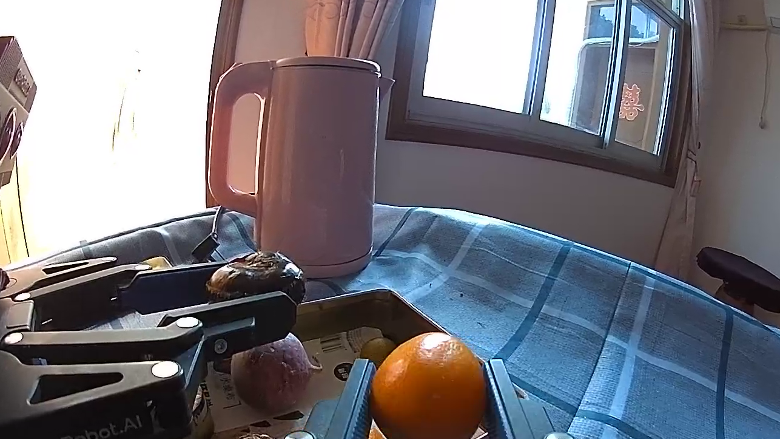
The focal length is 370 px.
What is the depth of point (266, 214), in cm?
37.1
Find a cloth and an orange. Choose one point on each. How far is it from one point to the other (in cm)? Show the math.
Cloth: at (634, 363), depth ≈ 28.5 cm
Orange: at (429, 387), depth ≈ 9.7 cm
Gap across the image ≈ 18.9 cm
Depth gap = 28.5 − 9.7 = 18.8 cm
Distance = √(gap across the image² + depth gap²) = √(18.9² + 18.8²) = 26.7 cm
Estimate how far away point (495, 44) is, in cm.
120.6
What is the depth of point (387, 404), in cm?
9.9
